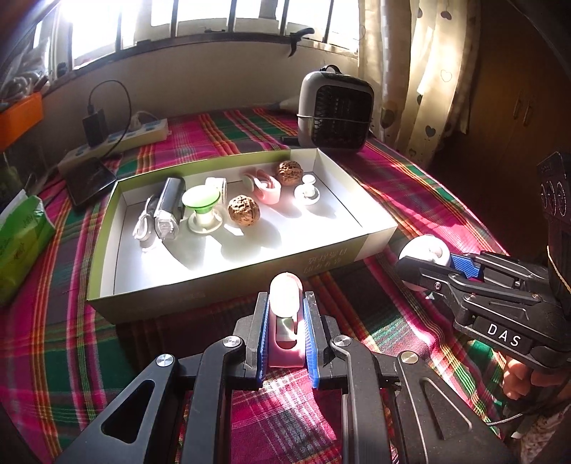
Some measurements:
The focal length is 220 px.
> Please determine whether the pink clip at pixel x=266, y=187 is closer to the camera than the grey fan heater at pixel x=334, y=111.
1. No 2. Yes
2.
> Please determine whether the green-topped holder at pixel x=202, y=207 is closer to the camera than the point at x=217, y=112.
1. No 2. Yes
2.
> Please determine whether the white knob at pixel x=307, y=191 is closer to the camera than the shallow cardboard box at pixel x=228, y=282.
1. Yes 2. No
2.
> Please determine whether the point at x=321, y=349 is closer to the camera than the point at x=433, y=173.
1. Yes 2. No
1.
